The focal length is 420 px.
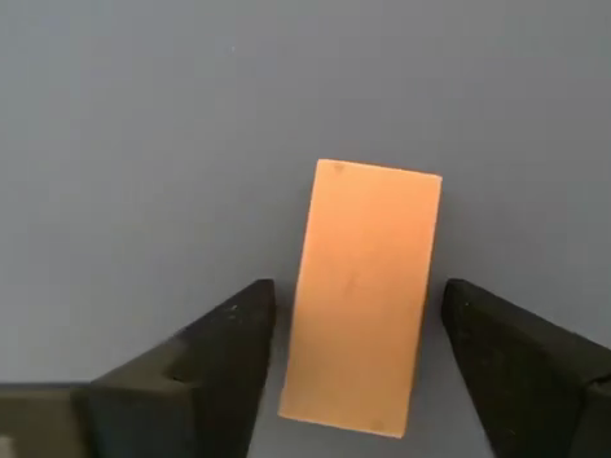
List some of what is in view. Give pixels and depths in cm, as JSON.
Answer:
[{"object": "orange bar", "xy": [360, 296], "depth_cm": 9.0}]

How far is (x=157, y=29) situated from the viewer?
0.376 ft

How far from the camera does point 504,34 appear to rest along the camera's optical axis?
10.6cm

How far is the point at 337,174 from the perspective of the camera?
88mm

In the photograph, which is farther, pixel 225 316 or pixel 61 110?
pixel 61 110

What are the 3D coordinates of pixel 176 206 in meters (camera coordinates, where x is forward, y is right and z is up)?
(0.112, -0.034, 0.006)

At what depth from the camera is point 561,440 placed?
6.1cm

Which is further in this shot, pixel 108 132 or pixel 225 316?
pixel 108 132

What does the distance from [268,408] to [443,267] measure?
57 mm

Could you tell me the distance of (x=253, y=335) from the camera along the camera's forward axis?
0.085 m

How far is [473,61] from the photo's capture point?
106mm

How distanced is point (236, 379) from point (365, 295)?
3.2 centimetres

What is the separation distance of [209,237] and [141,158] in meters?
0.028

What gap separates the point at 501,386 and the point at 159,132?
0.101m

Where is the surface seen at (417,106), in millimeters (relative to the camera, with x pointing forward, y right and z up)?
(107, 29, 32)

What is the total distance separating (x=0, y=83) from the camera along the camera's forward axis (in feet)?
0.388

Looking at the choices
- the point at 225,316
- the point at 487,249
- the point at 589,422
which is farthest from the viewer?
the point at 487,249

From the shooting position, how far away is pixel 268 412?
0.352ft
